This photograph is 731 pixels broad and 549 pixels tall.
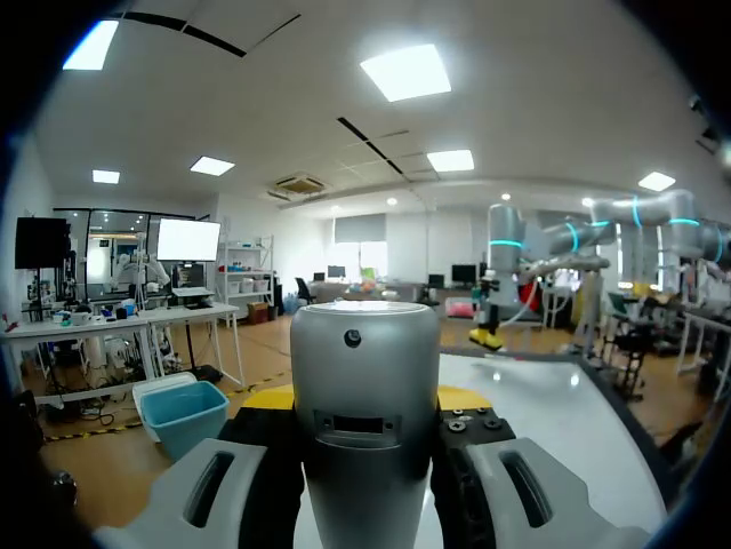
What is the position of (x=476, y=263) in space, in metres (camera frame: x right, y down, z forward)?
(2.104, -0.386, 4.501)

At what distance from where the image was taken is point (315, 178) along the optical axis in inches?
151.70

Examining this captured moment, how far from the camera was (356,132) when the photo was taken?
7.829 feet

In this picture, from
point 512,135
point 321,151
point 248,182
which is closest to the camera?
point 512,135

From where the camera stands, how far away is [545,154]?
87.99 inches

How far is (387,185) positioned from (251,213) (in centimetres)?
290.2

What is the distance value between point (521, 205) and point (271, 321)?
5.478 meters

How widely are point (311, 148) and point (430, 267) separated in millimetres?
3281

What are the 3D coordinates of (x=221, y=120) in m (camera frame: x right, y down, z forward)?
(-1.607, -1.736, 1.773)

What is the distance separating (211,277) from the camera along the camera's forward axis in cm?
408.7

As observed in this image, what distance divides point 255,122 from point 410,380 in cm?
289.1

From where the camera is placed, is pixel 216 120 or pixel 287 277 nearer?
pixel 216 120

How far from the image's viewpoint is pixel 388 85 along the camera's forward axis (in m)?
1.500

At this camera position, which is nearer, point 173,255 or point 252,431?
point 252,431

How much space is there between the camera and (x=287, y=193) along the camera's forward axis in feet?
14.765

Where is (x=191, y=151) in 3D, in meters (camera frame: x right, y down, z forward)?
(-2.421, -1.768, 2.213)

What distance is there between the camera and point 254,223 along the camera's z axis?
4665mm

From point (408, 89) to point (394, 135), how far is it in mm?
921

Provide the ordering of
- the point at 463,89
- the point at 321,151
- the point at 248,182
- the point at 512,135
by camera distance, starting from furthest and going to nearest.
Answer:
the point at 248,182
the point at 321,151
the point at 512,135
the point at 463,89

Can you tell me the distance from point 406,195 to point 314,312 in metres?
4.672

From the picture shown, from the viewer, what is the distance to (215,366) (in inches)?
84.87

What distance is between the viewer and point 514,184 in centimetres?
320.4

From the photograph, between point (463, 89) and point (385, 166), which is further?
point (385, 166)
